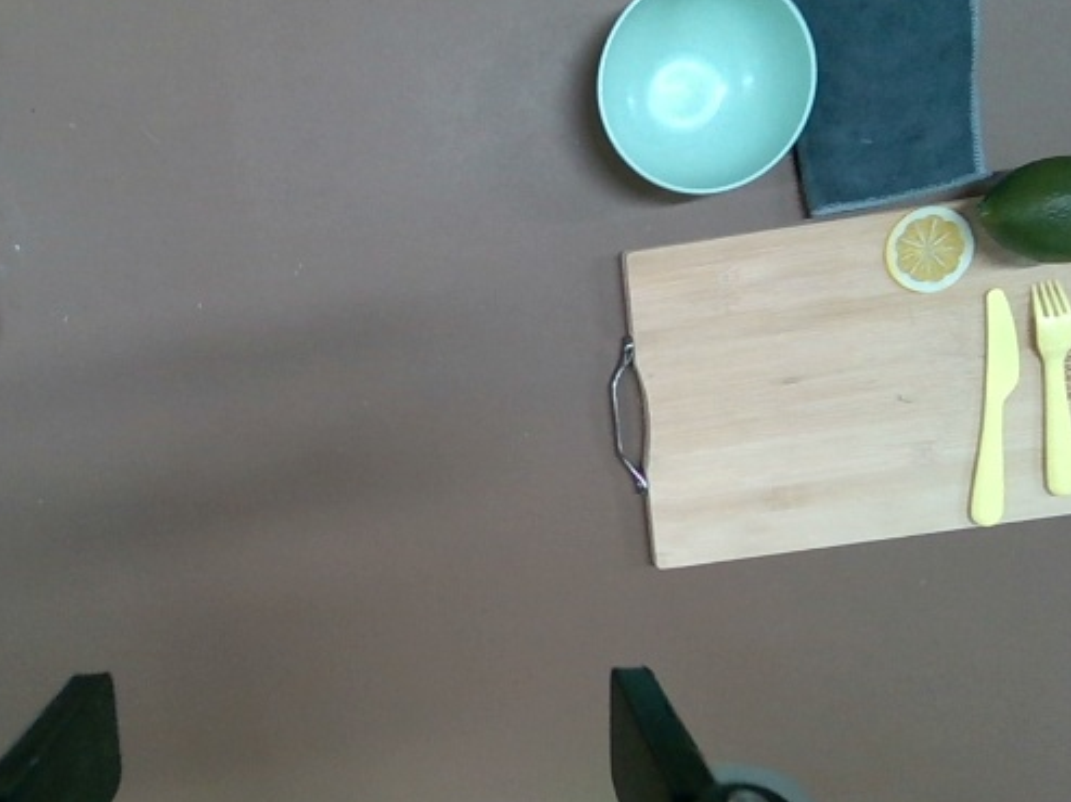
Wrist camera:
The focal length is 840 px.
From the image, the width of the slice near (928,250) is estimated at 6.0 cm.
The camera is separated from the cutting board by 59.0 cm.
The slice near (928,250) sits 56.5 cm from the camera.
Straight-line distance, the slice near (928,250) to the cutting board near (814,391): 12.0 cm.
